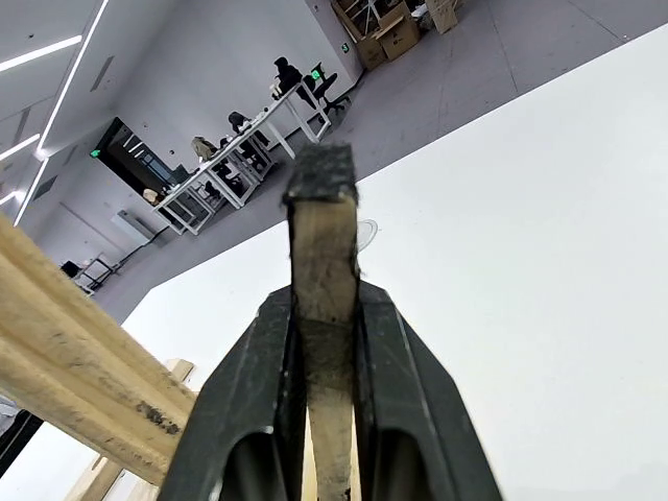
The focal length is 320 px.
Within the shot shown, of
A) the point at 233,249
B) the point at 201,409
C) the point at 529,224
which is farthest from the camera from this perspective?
the point at 233,249

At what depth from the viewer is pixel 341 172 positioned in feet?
0.211

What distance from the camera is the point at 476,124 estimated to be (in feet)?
1.106

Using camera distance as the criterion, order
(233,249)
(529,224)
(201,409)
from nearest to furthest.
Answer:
(201,409) → (529,224) → (233,249)

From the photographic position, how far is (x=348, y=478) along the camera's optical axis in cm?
10.5

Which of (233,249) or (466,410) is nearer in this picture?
(466,410)

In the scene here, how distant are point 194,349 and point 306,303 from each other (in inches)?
15.17

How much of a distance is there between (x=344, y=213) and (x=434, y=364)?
3.5 centimetres

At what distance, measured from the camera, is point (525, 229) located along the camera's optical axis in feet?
0.701

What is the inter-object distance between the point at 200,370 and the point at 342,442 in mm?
307

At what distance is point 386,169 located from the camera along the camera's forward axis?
0.397 m

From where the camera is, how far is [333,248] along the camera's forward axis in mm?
63

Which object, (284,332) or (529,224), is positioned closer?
(284,332)

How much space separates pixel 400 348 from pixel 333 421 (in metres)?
0.037

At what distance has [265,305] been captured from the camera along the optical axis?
7.7cm

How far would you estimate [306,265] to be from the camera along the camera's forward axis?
0.064m

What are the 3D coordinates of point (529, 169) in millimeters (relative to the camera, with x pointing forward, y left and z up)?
(248, -156, 79)

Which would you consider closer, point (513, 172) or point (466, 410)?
point (466, 410)

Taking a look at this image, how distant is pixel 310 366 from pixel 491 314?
0.150 m

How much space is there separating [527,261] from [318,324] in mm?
178

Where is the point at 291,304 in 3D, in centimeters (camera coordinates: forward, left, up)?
(7.1, 0.9, -0.8)

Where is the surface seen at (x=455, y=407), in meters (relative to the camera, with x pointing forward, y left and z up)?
(0.058, -0.023, -0.025)

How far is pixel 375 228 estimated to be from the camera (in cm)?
32.7
